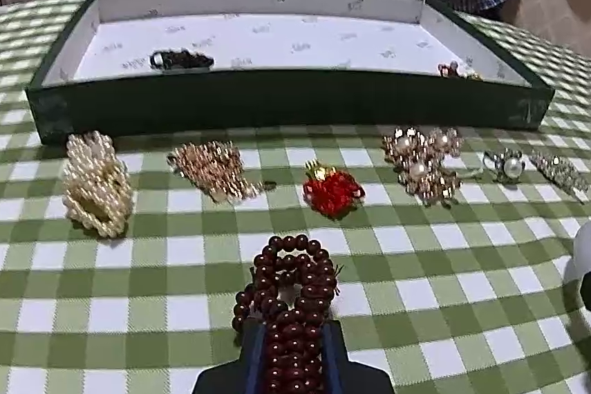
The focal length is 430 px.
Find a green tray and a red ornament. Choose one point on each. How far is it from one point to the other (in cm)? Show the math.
Green tray: at (289, 105), depth ≈ 22.0 cm
Red ornament: at (334, 191), depth ≈ 18.3 cm
Gap in the image plane ≈ 5.3 cm
Depth gap = 22.0 - 18.3 = 3.7 cm
Total distance = √(gap in the image plane² + depth gap²) = √(5.3² + 3.7²) = 6.5 cm
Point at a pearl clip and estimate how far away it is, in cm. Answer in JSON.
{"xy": [99, 184], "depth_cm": 16.2}
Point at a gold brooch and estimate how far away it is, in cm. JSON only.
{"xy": [216, 171], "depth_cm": 19.4}
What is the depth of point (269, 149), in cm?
21.4
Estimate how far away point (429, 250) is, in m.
0.177
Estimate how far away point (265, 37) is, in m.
0.321
